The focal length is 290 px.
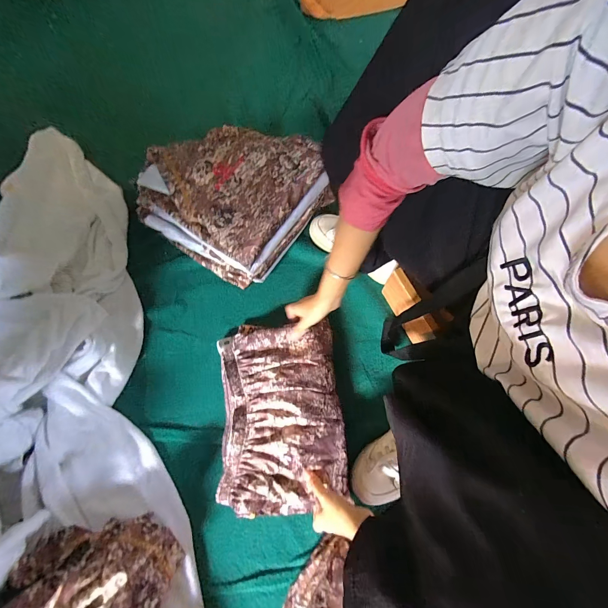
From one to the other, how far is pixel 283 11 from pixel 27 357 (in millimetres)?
1325

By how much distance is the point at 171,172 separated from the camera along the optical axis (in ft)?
2.157

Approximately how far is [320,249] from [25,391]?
2.060 ft

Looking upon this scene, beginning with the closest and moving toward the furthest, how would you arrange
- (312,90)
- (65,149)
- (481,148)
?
(481,148) → (65,149) → (312,90)

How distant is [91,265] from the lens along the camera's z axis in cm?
66.9

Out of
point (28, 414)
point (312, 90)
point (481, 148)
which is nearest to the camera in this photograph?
point (481, 148)

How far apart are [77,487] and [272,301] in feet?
1.611

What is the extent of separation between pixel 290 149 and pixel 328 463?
2.002ft

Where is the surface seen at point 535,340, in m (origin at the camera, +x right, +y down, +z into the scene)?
(0.192, 0.031, 0.237)

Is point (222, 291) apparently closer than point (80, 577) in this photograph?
No

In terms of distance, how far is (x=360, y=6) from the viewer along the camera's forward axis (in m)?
1.190

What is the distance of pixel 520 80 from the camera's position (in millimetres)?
184

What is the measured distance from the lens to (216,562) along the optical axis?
483mm

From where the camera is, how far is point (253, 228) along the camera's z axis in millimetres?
578

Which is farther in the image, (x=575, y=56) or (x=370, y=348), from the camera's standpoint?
(x=370, y=348)

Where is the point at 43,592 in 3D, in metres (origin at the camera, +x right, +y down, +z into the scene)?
(-0.374, 0.414, 0.402)

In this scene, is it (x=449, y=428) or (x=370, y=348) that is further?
(x=370, y=348)

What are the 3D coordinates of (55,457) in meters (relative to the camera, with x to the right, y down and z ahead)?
(-0.448, 0.277, 0.511)

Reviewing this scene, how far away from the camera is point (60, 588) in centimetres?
38.2

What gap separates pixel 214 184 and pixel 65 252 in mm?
415

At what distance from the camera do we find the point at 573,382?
20.4 cm

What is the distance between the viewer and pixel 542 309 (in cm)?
23.4

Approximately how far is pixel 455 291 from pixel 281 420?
0.362m
